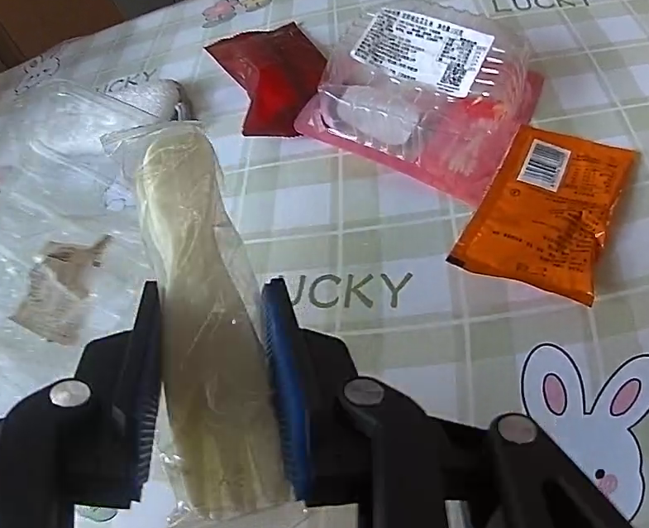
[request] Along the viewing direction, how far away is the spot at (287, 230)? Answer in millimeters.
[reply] 304mm from the camera.
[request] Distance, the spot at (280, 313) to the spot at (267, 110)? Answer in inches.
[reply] Roughly 10.0in in a straight line.
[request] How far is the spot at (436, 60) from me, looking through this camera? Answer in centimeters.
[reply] Roughly 28.4cm from the viewpoint.
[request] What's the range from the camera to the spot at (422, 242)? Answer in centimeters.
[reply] Its depth is about 27.8cm.
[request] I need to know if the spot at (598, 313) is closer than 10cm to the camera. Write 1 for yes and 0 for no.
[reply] 0
